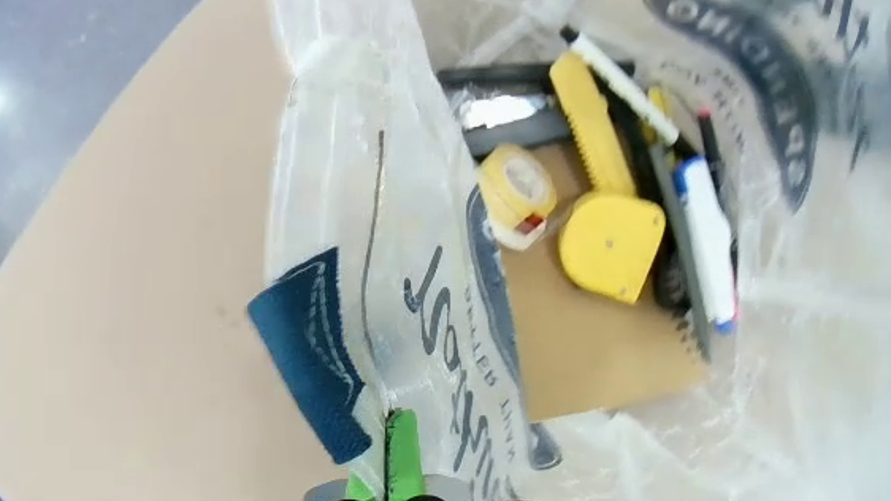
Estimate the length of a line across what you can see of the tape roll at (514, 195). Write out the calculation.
True size ≈ 5.8 cm
Opposite edges: (503, 144), (534, 242)
Apparent size = √((534 - 503)² + (242 - 144)²) = 103 px
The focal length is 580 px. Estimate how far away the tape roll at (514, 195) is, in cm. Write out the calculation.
Depth = focal length · true size / apparent size = 580 · 5.8 / 103 = 32.7 cm
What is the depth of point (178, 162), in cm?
38.1
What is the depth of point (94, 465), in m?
0.423
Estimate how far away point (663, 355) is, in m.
0.323
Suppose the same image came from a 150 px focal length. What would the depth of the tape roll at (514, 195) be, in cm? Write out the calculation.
Depth = focal length · true size / apparent size = 150 · 5.8 / 103 = 8.4 cm
